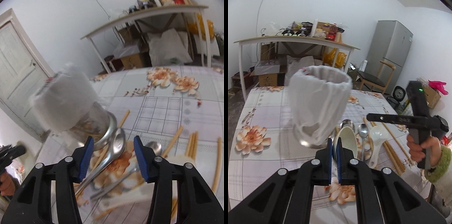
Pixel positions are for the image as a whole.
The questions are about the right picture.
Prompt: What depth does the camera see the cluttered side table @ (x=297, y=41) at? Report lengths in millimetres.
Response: 695 mm.

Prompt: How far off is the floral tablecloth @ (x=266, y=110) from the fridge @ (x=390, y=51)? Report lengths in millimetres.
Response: Roughly 2107 mm.

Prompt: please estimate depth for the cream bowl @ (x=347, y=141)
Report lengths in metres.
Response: The camera is 0.157 m from the cream bowl @ (x=347, y=141).

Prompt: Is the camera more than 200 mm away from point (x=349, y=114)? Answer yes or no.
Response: Yes

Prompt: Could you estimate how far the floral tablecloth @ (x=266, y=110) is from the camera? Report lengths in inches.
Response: The depth is 11.2 in.

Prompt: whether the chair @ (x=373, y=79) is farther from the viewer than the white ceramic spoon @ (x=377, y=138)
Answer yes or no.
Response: Yes

